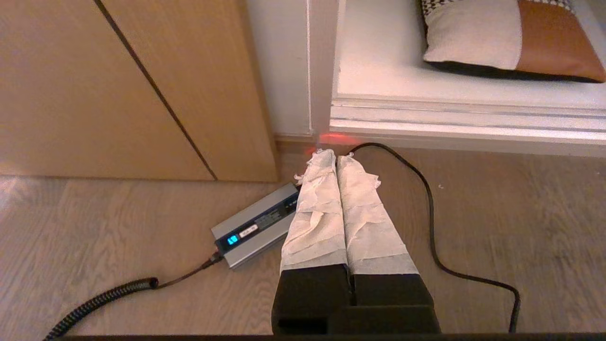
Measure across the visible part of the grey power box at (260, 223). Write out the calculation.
True size ≈ 10.2 cm
Opposite edges: (250, 206), (272, 243)
Size in the image = √((272 − 250)² + (243 − 206)²) = 43 px
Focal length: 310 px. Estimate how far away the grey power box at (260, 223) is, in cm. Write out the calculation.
Depth = focal length × true size ÷ size in the image = 310 × 10.2 ÷ 43 = 73.5 cm
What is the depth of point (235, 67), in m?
0.438
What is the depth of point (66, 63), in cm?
43.9
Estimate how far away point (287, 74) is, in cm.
60.8
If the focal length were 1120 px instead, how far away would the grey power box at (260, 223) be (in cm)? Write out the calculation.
Depth = focal length × true size ÷ size in the image = 1120 × 10.2 ÷ 43 = 265.7 cm
